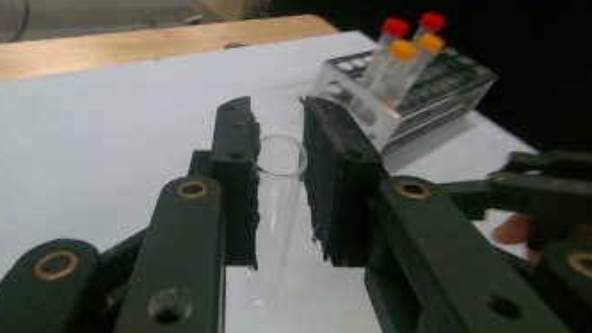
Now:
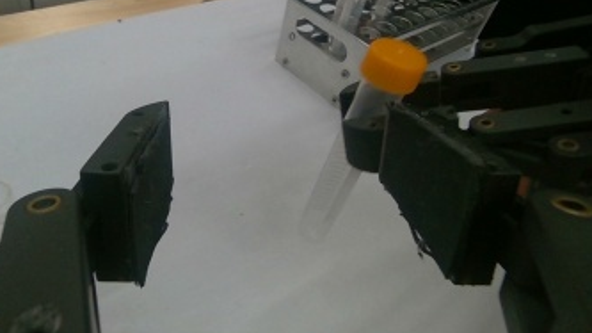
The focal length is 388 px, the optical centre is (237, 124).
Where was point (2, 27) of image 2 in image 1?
[41, 53]
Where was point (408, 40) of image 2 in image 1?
[424, 111]
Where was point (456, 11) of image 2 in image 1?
[461, 89]
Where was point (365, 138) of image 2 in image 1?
moved
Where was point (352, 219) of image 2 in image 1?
hidden
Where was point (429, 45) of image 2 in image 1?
[438, 115]
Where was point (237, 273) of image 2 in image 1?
[288, 320]
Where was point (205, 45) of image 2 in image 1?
[237, 92]
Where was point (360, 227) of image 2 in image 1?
hidden
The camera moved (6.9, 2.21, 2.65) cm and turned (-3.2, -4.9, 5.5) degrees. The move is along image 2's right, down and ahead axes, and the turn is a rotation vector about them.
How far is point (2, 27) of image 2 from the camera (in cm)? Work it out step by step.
Match in image 1: (41, 53)
Lens distortion: small
Without the rotation = (41, 53) rotated by (3.2, 4.9, -5.5) degrees = (73, 51)
Shift in x = 73 - 2 = 71 px
Pixels from centre = 73 - 237 = -164 px
Depth = (focal length * move right - pixels from centre * move ahead) / shift = (388 * 6.9 - (-164) * 2.65) / 71 = (2677.2 - (-434.6)) / 71 = 3111.8 / 71 = 43.8 cm
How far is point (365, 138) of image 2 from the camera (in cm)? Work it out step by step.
Match in image 1: it moved, so can't triangulate
Estimated depth ≈ 14.6 cm
